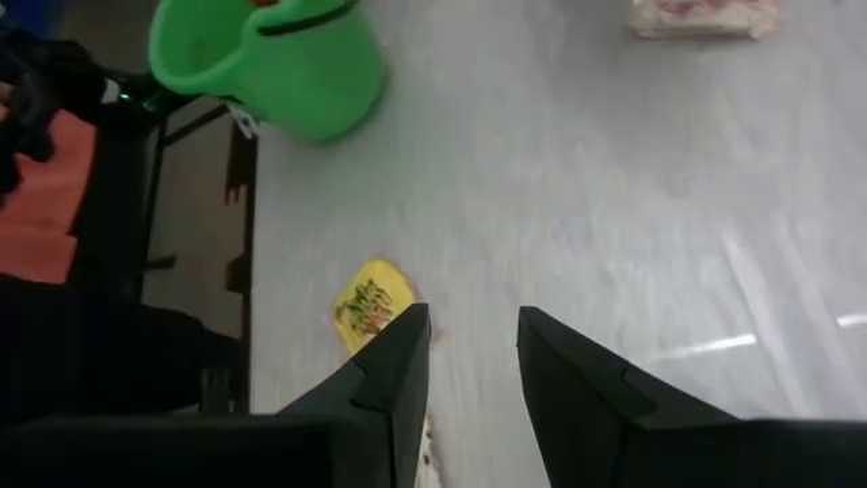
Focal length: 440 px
In gripper-forward terms, how far away is the yellow packet at pixel (377, 296) from the tips (cm)? Return JSON.
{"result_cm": 19.0}
left shift needed to align gripper with the yellow packet at pixel (377, 296)? Return JSON.
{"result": true}
